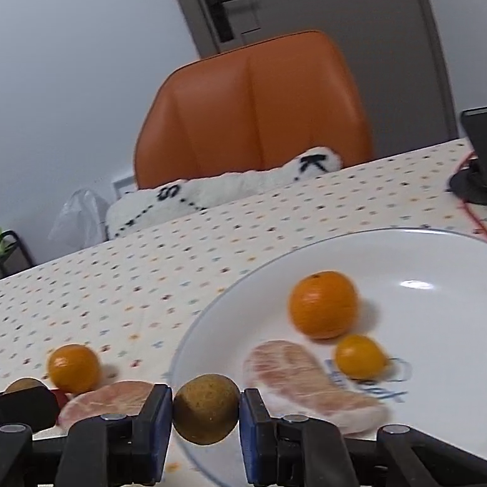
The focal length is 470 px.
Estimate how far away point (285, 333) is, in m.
0.29
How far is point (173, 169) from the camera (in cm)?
87.3
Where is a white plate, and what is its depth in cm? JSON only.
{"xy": [474, 334], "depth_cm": 22.3}
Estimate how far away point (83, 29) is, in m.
1.49
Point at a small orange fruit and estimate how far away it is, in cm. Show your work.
Location: (321, 300)
Edge pixels: (290, 317), (357, 294)
Span in pixels = √((357 − 290)² + (317 − 294)²) = 71 px
True span ≈ 4.1 cm
Distance from the camera = focal length × true span ÷ span in pixels = 470 × 4.1 ÷ 71 = 27.1 cm
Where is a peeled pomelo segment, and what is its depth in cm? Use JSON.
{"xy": [290, 379], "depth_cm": 23.2}
